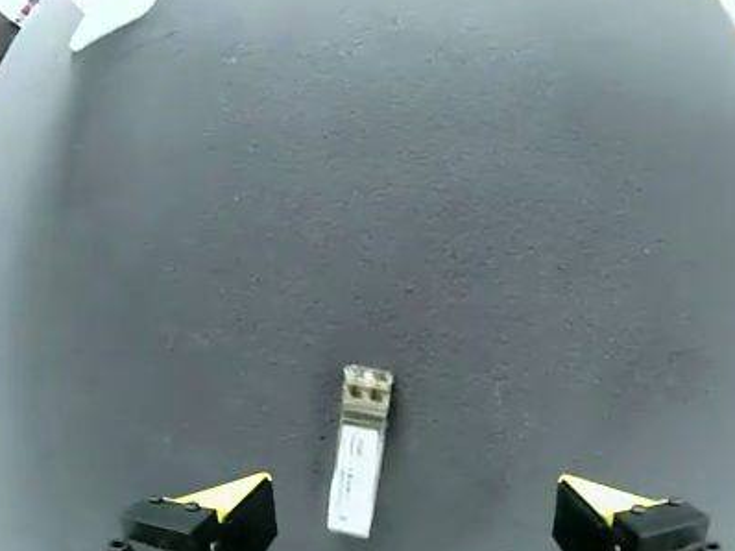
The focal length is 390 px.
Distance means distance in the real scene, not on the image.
Measured point to point, pixel (636, 233) and pixel (671, 485) are 97 mm apart.
Measured point to point, pixel (226, 211) and the module at pixel (355, 452) are 98 mm apart.
Measured point to point, pixel (440, 402) and pixel (669, 174) are 130 mm apart.
Measured point to point, pixel (342, 394) and pixel (597, 291) are 93 mm apart.
Looking through the camera, the module at pixel (355, 452) is about 109 mm away.
Pixel (440, 402) sits 116 mm from the camera.
Checking pixel (669, 174) against pixel (671, 485), the one with less depth is pixel (671, 485).
